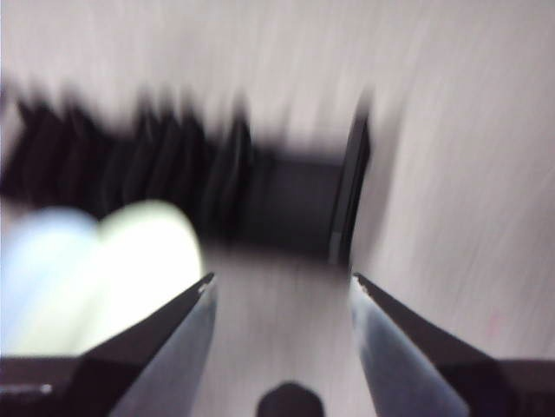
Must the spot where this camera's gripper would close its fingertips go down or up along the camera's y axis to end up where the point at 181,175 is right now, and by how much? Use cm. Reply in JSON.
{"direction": "up", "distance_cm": 5.7}

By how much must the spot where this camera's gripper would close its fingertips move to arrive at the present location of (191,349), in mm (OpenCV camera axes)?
(-24, 11, -32)

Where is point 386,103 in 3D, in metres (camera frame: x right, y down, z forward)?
(0.102, -0.104, 0.393)

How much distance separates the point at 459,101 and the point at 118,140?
1.185 ft

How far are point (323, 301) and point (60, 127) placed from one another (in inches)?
12.31

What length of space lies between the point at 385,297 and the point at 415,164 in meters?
0.28

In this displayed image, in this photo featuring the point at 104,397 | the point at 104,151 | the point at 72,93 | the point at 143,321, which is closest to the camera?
the point at 104,397

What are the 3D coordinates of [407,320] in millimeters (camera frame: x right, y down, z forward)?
(30, 28, 97)

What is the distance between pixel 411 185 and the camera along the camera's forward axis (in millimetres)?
355

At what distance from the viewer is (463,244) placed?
1.065ft

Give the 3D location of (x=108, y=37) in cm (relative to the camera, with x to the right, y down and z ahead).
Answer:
(-24.2, -23.4, 54.2)

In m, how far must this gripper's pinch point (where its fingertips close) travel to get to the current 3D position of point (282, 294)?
0.22

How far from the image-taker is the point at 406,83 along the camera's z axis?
394 mm

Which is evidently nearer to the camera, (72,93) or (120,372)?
(120,372)

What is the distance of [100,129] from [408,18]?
35.9 centimetres

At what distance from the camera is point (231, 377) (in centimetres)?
33.6

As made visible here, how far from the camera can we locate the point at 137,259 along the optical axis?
0.39 m

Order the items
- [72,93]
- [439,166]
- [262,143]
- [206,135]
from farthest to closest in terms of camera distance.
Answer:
[72,93]
[262,143]
[206,135]
[439,166]

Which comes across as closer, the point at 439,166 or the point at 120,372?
the point at 120,372

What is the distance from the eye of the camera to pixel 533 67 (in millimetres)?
363

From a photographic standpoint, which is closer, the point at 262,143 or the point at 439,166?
the point at 439,166

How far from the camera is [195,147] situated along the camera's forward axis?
369mm

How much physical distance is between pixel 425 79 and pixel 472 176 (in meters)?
0.11

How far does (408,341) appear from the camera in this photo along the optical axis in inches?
3.41

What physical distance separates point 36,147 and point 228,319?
10.02 inches

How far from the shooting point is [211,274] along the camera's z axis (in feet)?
0.46

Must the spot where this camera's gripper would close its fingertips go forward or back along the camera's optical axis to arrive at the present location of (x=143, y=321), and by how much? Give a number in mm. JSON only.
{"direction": "back", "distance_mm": 39}
